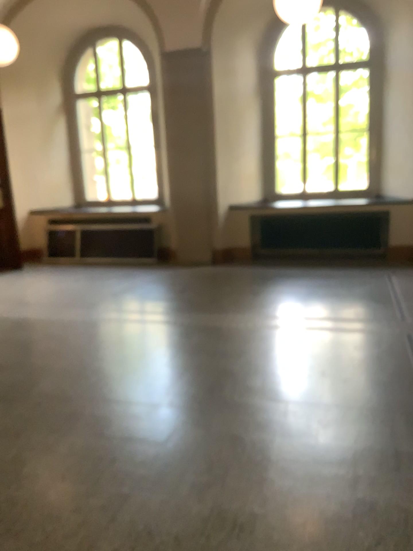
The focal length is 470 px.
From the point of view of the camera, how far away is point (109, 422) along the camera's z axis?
2.80 metres

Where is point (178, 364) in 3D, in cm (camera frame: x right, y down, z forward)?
(-21, 73, 362)

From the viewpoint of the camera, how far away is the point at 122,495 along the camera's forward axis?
7.05 feet

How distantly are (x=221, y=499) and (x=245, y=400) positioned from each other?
0.93 meters

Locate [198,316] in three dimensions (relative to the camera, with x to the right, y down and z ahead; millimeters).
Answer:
(-77, 472, 4730)

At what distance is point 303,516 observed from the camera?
1.96 m

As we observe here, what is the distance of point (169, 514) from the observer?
2.00 meters

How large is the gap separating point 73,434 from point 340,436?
1482 millimetres

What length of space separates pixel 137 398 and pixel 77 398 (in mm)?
408

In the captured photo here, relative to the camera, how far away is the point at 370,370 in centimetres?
331

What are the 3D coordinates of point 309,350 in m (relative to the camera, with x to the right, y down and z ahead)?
(0.82, 0.64, 3.71)

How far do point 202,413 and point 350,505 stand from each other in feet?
3.49

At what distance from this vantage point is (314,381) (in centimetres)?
319

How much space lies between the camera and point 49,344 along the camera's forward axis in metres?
4.16

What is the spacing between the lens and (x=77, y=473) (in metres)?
2.32

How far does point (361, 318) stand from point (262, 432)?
7.04 ft

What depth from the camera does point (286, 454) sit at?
2395 millimetres
